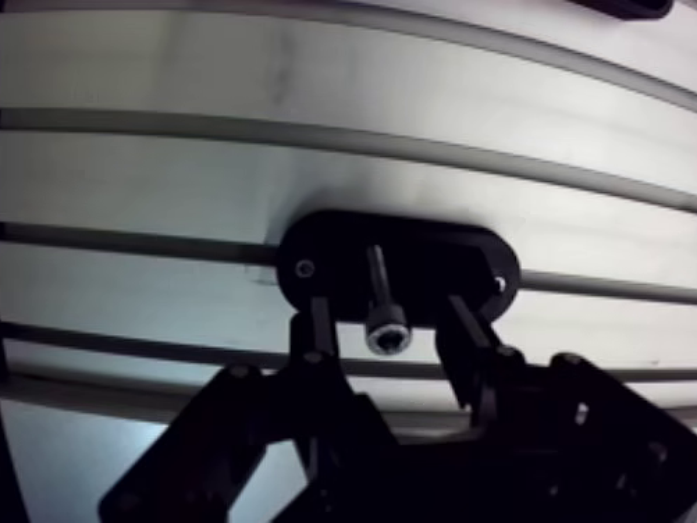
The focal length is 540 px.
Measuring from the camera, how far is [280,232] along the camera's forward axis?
0.703ft

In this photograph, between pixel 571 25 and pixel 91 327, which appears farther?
pixel 91 327

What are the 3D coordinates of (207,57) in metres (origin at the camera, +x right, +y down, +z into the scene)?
(-0.052, -0.077, 0.186)

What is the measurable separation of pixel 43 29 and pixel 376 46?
132 millimetres

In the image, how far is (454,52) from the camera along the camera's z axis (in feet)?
0.643

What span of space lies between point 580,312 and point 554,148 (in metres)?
0.084

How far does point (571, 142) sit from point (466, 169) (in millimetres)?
50

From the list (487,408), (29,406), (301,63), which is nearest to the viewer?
(487,408)

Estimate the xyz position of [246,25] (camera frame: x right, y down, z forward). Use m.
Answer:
(-0.036, -0.088, 0.183)

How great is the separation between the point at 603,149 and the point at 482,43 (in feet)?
0.238

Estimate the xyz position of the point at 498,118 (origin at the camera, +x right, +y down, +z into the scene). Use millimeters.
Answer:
(62, -58, 208)

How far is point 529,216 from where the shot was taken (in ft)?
0.739

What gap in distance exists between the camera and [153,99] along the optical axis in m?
0.188

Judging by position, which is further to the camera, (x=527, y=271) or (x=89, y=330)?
(x=527, y=271)

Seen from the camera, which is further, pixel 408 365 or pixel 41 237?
pixel 408 365

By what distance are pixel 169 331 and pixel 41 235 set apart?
72mm

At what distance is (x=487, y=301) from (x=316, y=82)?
0.111 metres

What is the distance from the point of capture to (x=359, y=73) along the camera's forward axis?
195mm

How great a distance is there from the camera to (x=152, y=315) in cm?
21.9

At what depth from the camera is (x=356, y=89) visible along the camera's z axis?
19.7cm

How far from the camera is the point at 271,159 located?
204 millimetres

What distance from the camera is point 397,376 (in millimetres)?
247

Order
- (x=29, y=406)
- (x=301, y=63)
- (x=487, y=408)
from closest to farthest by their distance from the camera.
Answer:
(x=487, y=408), (x=301, y=63), (x=29, y=406)
